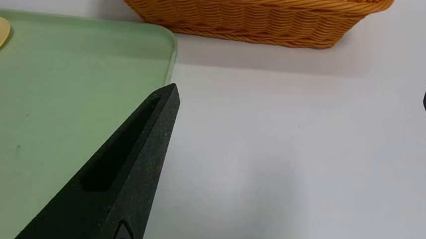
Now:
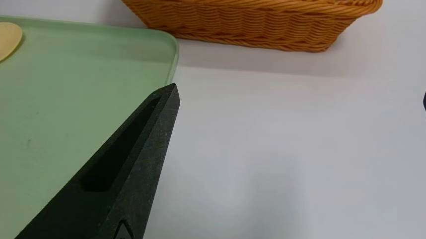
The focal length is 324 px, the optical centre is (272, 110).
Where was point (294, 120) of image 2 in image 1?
[299, 123]
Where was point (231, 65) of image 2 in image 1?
[232, 63]
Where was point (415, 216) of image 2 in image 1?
[425, 227]
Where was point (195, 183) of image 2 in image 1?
[195, 192]
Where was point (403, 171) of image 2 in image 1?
[413, 178]
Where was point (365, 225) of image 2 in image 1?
[373, 237]
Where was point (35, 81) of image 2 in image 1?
[25, 79]
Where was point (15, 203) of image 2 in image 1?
[4, 214]
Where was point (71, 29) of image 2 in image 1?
[63, 22]
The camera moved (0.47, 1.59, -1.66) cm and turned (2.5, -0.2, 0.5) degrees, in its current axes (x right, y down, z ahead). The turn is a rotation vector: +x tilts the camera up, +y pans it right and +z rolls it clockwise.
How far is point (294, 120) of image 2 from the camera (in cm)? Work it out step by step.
Match in image 1: (299, 123)
Lens distortion: small
With the camera's turn undone = (299, 123) rotated by (-2.5, 0.2, -0.5) degrees = (300, 137)
Shift in y = 137 − 120 = 17 px
Pixels from centre = 137 − 110 = 27 px
Depth = (focal length × move down − pixels from centre × move ahead) / shift = (324 × 1.59 − 27 × (-1.66)) / 17 = (515.16 − (-44.82)) / 17 = 559.98 / 17 = 32.9 cm
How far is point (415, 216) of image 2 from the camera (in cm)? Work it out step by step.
Match in image 1: (425, 227)
Lens distortion: small
With the camera's turn undone = (425, 227) rotated by (-2.5, 0.2, -0.5) degrees = (430, 242)
Shift in y = 242 − 216 = 26 px
Pixels from centre = 242 − 110 = 132 px
Depth = (focal length × move down − pixels from centre × move ahead) / shift = (324 × 1.59 − 132 × (-1.66)) / 26 = (515.16 − (-219.12)) / 26 = 734.28 / 26 = 28.2 cm
